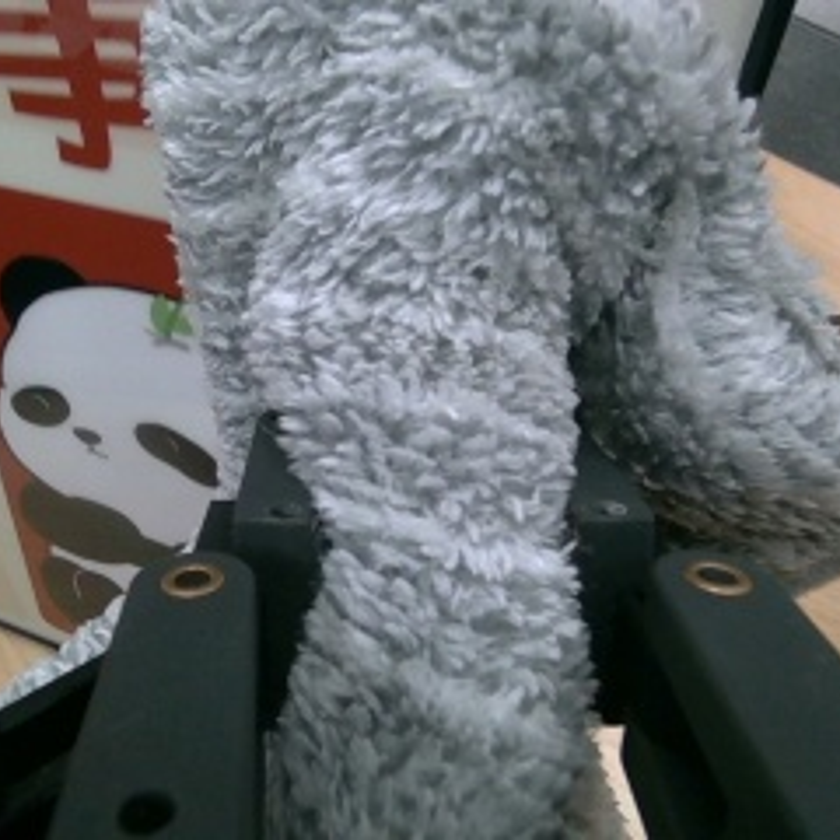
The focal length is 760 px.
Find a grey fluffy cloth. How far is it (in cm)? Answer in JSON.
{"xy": [495, 274], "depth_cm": 7.7}
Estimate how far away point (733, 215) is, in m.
0.080
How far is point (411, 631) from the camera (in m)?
0.074
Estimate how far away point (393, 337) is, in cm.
7.7
